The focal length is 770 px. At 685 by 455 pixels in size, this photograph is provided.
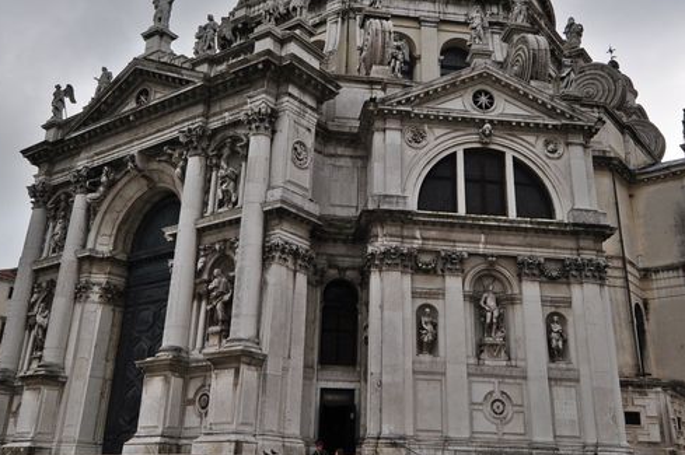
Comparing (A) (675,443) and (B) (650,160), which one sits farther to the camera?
(B) (650,160)

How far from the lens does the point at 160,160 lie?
26.6 meters

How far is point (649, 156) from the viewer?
33.1 m

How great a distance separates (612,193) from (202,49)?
1639cm

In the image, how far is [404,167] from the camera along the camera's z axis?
934 inches

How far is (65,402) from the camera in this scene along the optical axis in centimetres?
2557

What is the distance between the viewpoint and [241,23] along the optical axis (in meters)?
34.8

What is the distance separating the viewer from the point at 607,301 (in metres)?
22.9

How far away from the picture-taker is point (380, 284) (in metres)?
22.2

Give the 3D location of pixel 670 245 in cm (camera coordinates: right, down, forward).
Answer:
(1239, 66, 2886)

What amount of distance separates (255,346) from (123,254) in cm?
917

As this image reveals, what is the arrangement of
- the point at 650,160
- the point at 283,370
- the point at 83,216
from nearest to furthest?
the point at 283,370, the point at 83,216, the point at 650,160

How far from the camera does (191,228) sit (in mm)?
23604

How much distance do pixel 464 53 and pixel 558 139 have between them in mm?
9552

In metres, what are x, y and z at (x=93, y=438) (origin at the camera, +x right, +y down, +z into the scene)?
(-7.95, 6.70, 25.43)

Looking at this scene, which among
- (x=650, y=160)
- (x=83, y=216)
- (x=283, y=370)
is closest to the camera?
(x=283, y=370)

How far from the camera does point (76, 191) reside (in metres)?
28.5

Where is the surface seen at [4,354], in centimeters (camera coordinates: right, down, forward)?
(-1187, 443, 2791)

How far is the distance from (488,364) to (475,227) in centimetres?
403

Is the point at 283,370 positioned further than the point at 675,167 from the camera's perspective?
No

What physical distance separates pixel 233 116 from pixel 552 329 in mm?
11706

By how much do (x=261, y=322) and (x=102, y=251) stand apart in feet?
28.1
